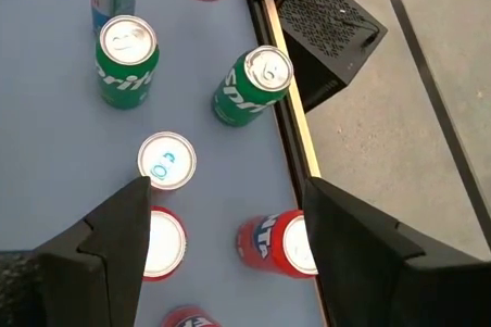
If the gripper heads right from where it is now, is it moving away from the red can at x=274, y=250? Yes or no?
No

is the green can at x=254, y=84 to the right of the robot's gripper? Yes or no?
Yes

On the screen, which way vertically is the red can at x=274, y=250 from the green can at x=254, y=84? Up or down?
Down

